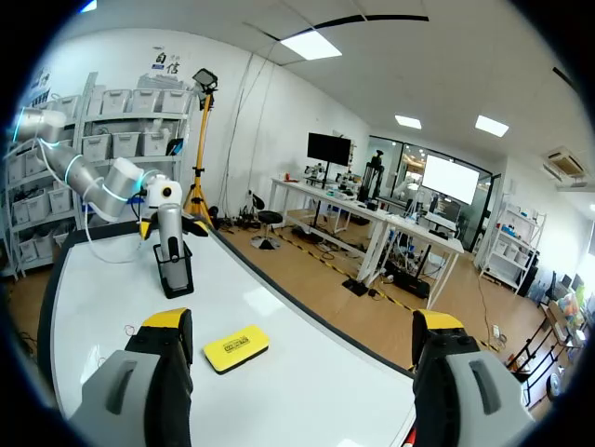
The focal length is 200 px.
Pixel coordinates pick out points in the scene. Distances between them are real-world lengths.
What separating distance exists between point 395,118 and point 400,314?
4281mm

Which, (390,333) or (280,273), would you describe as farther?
(280,273)

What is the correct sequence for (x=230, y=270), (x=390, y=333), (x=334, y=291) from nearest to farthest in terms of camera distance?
(x=230, y=270) < (x=390, y=333) < (x=334, y=291)

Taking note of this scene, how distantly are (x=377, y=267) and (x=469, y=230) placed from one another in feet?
14.817

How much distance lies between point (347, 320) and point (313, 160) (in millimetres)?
3264

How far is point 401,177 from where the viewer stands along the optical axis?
5.177 meters

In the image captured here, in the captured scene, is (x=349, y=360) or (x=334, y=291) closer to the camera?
(x=349, y=360)

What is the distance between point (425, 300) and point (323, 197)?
163.2 cm

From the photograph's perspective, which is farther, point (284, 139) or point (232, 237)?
point (284, 139)

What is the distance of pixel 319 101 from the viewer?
336.9cm

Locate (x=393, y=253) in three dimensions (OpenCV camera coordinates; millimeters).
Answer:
(1347, 378, 2658)

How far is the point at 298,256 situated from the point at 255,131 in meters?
1.937

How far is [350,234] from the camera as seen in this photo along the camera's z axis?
3412mm

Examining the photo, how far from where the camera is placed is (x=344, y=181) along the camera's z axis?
2.816 metres

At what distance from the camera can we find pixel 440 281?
2.152 m

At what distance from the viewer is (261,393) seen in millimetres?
210

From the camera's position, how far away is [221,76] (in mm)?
1853

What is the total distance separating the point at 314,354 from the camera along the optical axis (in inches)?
11.87

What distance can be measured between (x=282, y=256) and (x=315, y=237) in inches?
32.90

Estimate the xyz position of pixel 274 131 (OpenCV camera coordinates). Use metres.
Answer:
(-0.453, -1.572, 2.913)

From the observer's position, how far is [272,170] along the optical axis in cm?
320.3

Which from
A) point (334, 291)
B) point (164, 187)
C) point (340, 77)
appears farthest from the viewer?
point (340, 77)

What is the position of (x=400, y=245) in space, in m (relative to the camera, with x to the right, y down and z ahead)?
(1.525, 0.269, 2.783)
